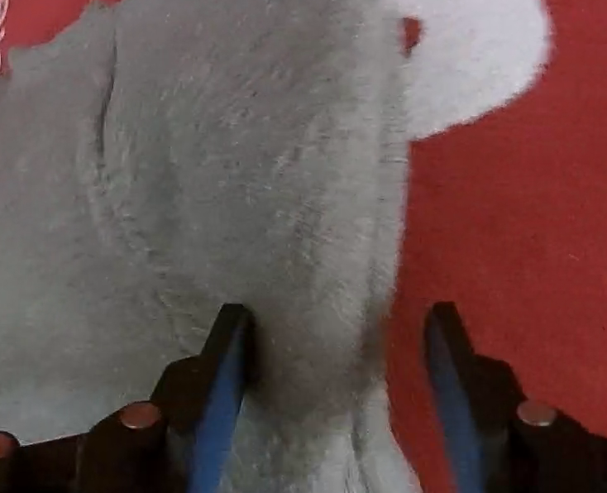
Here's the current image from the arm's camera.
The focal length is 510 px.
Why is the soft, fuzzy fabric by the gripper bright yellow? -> It isn't yellow; it's grey.
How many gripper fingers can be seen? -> Two.
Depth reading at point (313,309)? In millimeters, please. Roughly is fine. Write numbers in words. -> one hundred twenty-one millimetres
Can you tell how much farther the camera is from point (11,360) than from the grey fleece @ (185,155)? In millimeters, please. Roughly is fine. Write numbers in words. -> forty-four millimetres
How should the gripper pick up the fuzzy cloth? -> Pinch it gently by its right-hand edge, between the two fingers, and lift slowly without catching the red surface beneath.
